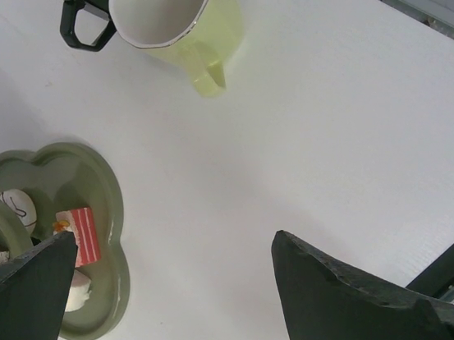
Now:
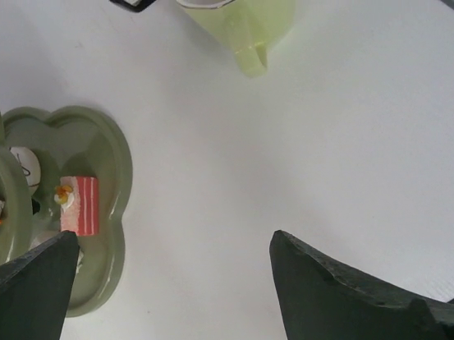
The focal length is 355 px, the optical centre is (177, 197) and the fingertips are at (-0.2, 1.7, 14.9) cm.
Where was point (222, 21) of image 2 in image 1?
[176, 55]
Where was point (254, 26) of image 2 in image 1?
[205, 52]
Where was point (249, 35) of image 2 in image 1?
[202, 63]
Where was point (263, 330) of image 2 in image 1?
[264, 327]
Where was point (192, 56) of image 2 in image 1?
[156, 79]
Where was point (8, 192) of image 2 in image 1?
[10, 241]
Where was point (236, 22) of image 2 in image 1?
[188, 53]
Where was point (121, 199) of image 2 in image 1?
[116, 223]
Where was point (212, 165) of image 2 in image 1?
[193, 179]
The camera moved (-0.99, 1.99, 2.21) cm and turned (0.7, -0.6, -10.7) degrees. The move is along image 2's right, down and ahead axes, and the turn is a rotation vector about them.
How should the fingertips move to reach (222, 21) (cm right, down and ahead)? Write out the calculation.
In image 1: (176, 55)
Lens distortion: small
Without the rotation = (176, 55) rotated by (-0.7, 0.6, 10.7) degrees = (206, 63)
Shift in y = 63 − 21 = 42 px
Pixels from centre = 63 − 197 = -134 px
Depth = (focal length × move down − pixels from centre × move ahead) ÷ shift = (355 × 1.99 − (-134) × 2.21) ÷ 42 = (706.45 − (-296.14)) ÷ 42 = 1002.59 ÷ 42 = 23.9 cm
Right of the camera = (x − centre x) × depth ÷ focal length = (222 − 177) × 23.9 ÷ 355 = 3.0 cm
Down from the camera = (y − centre y) × depth ÷ focal length = (21 − 197) × 23.9 ÷ 355 = -11.8 cm
Offset = (right, down, depth) − fingertips = (3.0, -11.8, 23.9) − (-0.2, 1.7, 14.9) = (3.2, -13.5, 9.0) cm
Between the fingers? no
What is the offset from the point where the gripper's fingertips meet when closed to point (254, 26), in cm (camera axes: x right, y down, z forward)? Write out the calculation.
In image 1: (205, 52)
Lens distortion: small
Without the rotation = (205, 52) rotated by (-0.7, 0.6, 10.7) degrees = (235, 65)
Shift in y = 65 − 26 = 39 px
Pixels from centre = 65 − 197 = -132 px
Depth = (focal length × move down − pixels from centre × move ahead) ÷ shift = (355 × 1.99 − (-132) × 2.21) ÷ 39 = (706.45 − (-291.72)) ÷ 39 = 998.17 ÷ 39 = 25.6 cm
Right of the camera = (x − centre x) × depth ÷ focal length = (254 − 177) × 25.6 ÷ 355 = 5.6 cm
Down from the camera = (y − centre y) × depth ÷ focal length = (26 − 197) × 25.6 ÷ 355 = -12.3 cm
Offset = (right, down, depth) − fingertips = (5.6, -12.3, 25.6) − (-0.2, 1.7, 14.9) = (5.8, -14.0, 10.7) cm
Between the fingers? no
